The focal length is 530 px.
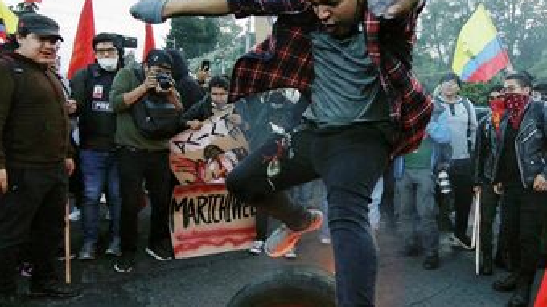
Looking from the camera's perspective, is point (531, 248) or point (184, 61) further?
point (184, 61)

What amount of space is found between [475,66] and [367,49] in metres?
8.98

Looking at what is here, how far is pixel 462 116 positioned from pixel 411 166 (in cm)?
106

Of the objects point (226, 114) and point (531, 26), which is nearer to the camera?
point (226, 114)

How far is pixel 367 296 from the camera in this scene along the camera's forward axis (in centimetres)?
218

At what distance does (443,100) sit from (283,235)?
432 centimetres

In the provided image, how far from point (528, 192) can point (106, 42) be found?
15.5 feet

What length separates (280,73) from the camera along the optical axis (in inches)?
111

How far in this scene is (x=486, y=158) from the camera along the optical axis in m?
5.91

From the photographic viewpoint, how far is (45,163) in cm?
453

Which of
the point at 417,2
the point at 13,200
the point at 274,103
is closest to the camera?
the point at 417,2

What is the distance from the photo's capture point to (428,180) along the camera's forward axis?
20.7 feet

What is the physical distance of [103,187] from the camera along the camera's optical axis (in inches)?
245

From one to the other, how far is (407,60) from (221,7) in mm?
891

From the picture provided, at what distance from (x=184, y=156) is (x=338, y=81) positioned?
10.9 feet

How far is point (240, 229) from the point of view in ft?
20.2

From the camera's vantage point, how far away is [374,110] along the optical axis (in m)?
2.42

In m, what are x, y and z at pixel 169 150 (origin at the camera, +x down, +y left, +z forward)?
(-0.02, 1.10, 5.82)

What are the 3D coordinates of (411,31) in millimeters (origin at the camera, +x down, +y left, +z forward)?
(-522, -593, 2266)

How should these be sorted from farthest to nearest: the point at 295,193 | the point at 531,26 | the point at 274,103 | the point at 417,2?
the point at 531,26
the point at 295,193
the point at 274,103
the point at 417,2

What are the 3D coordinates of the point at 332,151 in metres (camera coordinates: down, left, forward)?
(-0.01, -0.28, 2.45)

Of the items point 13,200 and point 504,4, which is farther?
point 504,4

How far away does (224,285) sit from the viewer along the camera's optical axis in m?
5.20
